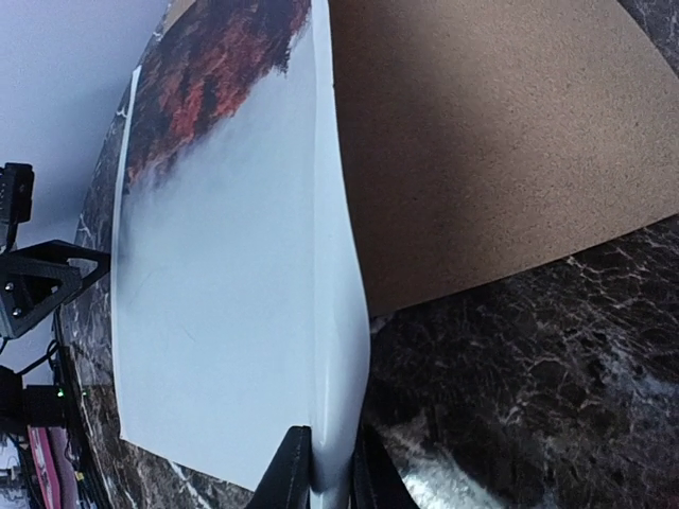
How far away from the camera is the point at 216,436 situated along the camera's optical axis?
0.555 ft

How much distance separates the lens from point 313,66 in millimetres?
152

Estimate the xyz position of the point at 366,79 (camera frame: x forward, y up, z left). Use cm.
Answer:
(13.5, 7.1, -1.5)

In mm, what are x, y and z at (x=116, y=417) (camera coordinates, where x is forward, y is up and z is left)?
(273, -150, 197)

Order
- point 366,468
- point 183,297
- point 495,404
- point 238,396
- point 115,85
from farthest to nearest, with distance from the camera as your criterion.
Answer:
point 115,85 > point 183,297 > point 238,396 > point 495,404 > point 366,468

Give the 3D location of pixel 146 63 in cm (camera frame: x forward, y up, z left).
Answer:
(35.4, 22.9, 21.8)

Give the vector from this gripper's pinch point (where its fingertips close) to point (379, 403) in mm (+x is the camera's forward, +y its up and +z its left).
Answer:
(23, 1, -17)

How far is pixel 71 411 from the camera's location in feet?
1.234

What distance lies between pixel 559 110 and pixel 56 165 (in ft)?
1.906

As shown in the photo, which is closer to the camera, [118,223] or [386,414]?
[386,414]

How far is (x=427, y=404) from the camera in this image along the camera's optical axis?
0.106 meters

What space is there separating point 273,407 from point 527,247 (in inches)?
4.58

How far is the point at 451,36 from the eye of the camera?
112 millimetres

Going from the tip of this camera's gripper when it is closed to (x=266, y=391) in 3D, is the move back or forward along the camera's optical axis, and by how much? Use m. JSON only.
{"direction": "forward", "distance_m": 0.054}

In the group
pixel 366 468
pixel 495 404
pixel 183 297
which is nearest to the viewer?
pixel 366 468

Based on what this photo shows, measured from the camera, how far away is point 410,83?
0.121 m

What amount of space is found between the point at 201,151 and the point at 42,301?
0.175 m

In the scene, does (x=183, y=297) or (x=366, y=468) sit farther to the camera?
(x=183, y=297)

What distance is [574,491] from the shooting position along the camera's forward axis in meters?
0.071

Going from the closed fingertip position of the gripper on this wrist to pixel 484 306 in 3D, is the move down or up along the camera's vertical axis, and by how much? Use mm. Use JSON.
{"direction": "up", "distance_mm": 37}

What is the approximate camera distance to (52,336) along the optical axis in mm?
525

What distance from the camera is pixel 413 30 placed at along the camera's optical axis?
0.123m

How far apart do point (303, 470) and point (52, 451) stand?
823mm

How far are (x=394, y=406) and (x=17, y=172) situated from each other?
33.6cm

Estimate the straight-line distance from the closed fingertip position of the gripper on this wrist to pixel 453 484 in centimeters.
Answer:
4.4

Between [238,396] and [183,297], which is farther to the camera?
[183,297]

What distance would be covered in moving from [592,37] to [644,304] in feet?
0.267
